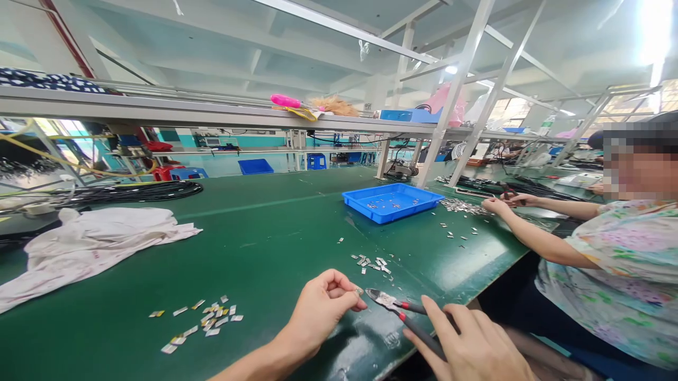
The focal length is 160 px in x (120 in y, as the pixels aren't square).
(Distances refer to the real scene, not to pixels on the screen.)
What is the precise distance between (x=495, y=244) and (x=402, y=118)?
667 millimetres

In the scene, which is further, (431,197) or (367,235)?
(431,197)

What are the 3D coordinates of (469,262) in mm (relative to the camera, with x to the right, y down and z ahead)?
(314, 234, 397)

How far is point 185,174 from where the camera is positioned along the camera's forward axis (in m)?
2.305

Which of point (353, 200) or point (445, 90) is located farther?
point (445, 90)

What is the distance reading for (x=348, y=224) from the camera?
550 millimetres

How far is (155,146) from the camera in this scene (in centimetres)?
230.3

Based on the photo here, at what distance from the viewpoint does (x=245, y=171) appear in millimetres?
2924

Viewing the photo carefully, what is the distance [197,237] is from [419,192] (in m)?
0.880

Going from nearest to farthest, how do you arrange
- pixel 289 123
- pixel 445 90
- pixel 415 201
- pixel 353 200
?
pixel 289 123
pixel 353 200
pixel 415 201
pixel 445 90

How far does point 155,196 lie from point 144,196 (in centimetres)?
7.5

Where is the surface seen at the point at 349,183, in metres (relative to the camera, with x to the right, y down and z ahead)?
(0.055, -0.048, 1.001)

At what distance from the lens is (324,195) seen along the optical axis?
791 mm

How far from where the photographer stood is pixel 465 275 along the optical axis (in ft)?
1.175

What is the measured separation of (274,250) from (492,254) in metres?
0.571

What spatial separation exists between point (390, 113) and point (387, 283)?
775 mm

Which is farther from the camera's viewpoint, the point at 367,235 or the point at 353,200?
the point at 353,200

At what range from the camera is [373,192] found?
0.800 metres

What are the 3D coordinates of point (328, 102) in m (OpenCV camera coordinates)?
(-0.036, -0.370, 0.524)

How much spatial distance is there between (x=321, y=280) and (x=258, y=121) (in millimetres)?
546

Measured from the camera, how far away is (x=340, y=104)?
550 millimetres

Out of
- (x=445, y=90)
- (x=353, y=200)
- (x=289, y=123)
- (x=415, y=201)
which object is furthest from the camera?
(x=445, y=90)

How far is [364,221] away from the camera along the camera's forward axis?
56.8 cm
